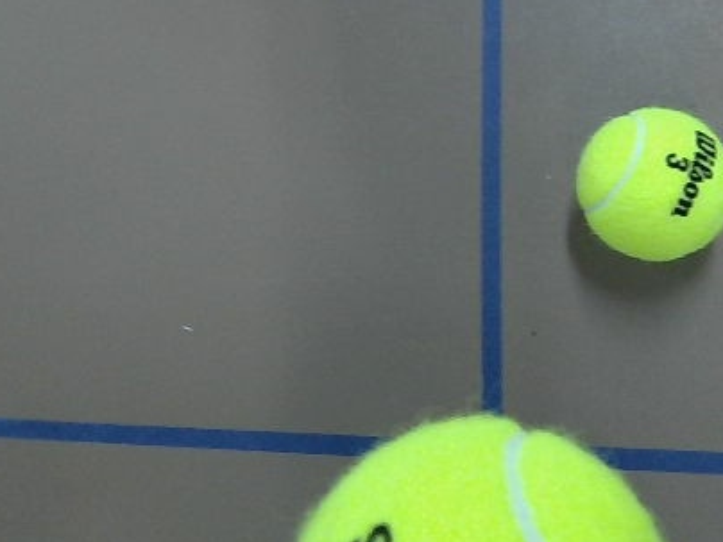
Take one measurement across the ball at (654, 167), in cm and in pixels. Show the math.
True span ~ 6.7 cm
Endpoints: (654, 108), (654, 260)
Span in pixels = 260 - 108 = 152 px
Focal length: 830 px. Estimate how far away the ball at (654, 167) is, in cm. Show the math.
Distance = focal length * true span / span in pixels = 830 * 6.7 / 152 = 36.6 cm
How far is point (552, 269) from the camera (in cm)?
41.1
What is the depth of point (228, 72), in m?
0.46
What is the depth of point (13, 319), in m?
0.46
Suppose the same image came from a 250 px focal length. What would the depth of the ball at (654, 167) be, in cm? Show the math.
Distance = focal length * true span / span in pixels = 250 * 6.7 / 152 = 11.0 cm
